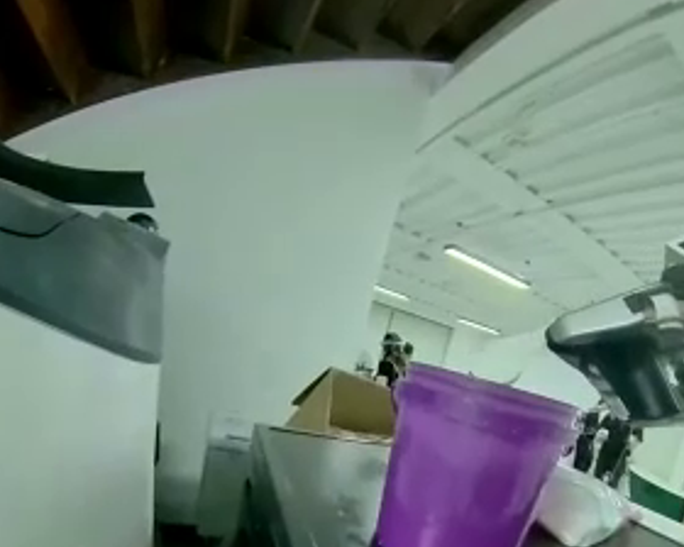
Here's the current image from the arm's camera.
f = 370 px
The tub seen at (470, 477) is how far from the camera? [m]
Somewhere near 0.22 m.

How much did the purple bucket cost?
The photo doesn't show what the purple bucket cost, so I can't tell.

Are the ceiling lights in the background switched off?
No, they're lit.

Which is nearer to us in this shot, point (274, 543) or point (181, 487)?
Going with point (274, 543).

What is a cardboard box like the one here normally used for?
It is normally used for storing, packing or shipping things.

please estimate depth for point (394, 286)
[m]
Somewhere near 5.11 m.

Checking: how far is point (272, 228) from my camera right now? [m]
It's 1.56 m away.

